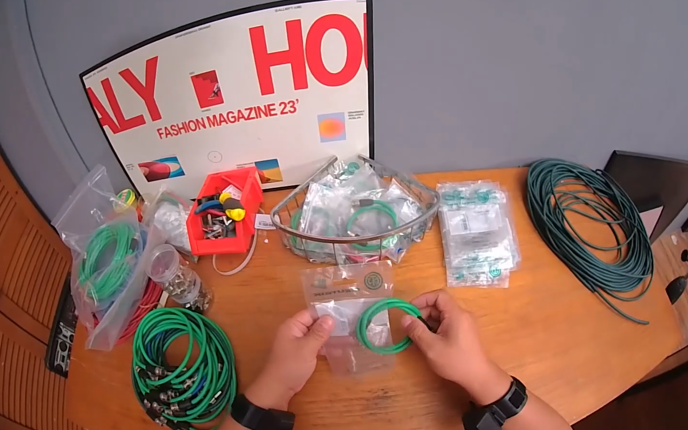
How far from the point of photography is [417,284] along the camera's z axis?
487 millimetres

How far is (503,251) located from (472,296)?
102 mm

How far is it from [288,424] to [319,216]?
351mm

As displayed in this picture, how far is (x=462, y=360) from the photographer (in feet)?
0.96

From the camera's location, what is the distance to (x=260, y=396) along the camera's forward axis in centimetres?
30.3

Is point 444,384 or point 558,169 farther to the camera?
point 558,169

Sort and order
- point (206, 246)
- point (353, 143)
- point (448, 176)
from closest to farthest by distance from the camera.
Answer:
1. point (206, 246)
2. point (353, 143)
3. point (448, 176)

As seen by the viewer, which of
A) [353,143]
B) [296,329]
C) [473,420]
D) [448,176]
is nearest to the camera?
[473,420]

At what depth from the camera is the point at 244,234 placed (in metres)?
0.51

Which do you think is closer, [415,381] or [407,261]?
[415,381]

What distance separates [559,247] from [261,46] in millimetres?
673

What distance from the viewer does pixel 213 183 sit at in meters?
0.60

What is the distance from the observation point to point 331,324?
36.5 centimetres

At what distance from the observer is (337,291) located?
37.2 centimetres

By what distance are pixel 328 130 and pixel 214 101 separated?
22.9 cm

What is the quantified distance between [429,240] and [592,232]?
415mm

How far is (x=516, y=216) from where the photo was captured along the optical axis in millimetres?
565

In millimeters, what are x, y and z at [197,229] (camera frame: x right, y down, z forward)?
(-290, 30, 532)

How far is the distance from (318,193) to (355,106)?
6.88 inches

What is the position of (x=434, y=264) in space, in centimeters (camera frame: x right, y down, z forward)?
(16.1, 8.9, 51.2)

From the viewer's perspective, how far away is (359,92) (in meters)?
0.50

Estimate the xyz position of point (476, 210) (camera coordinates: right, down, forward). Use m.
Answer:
(0.255, -0.007, 0.532)

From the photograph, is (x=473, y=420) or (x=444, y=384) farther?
(x=444, y=384)
